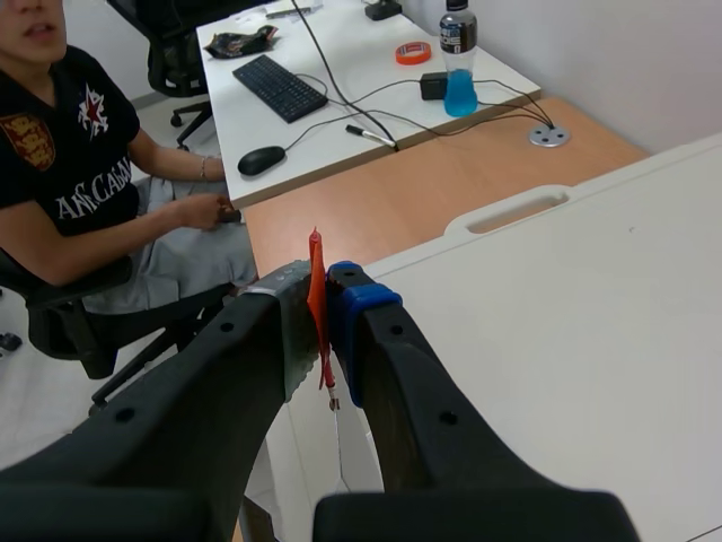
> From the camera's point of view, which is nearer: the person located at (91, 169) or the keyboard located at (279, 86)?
The person.
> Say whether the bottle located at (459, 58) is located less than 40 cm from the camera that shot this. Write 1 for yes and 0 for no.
0
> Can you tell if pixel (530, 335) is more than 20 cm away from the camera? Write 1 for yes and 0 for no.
1
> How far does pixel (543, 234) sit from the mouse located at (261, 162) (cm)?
66.5 cm.
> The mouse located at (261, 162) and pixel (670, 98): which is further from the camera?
The mouse located at (261, 162).
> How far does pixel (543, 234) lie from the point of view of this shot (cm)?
39.0 cm.
